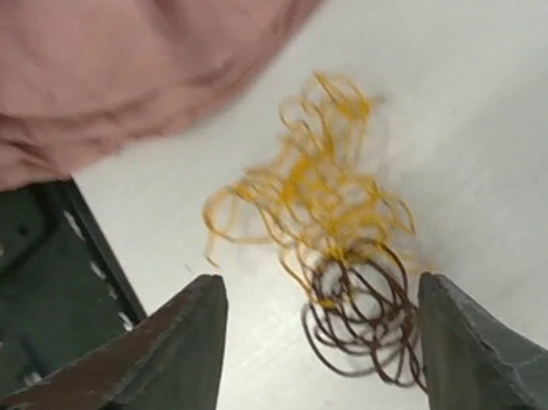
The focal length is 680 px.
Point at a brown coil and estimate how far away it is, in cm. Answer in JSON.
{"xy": [359, 312], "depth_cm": 30.8}
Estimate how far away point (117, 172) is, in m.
0.371
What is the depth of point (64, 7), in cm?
36.9
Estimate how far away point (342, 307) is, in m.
0.311
